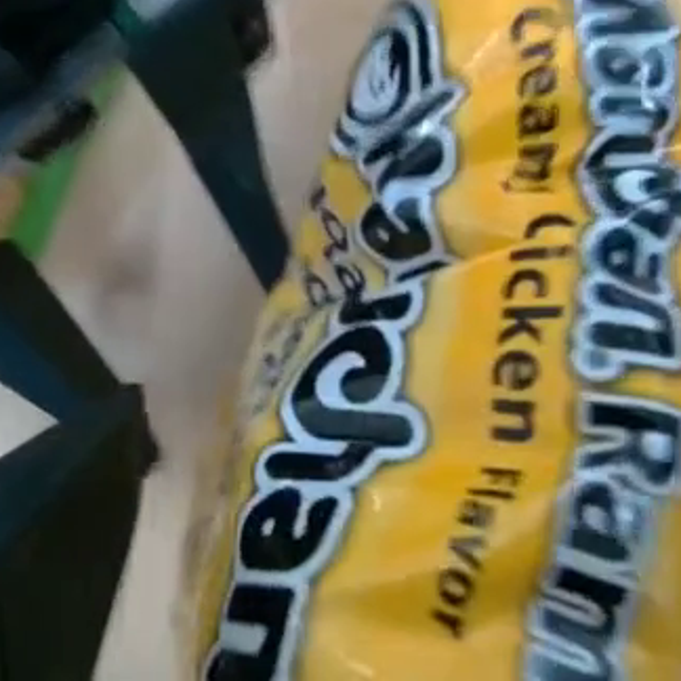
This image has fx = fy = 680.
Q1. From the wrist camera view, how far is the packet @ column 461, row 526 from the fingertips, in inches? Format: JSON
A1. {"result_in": 1.6}

